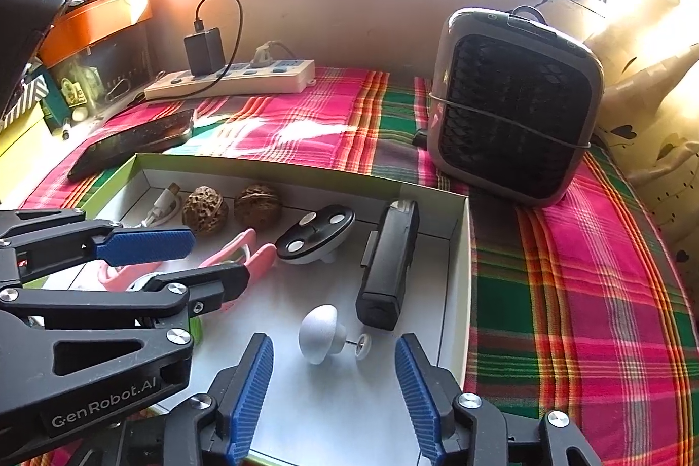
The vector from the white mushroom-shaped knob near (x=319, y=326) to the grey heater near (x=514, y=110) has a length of 172 mm.
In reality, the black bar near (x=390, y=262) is 18 mm wide.
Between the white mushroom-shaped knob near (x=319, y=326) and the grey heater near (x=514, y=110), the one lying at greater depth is the grey heater.
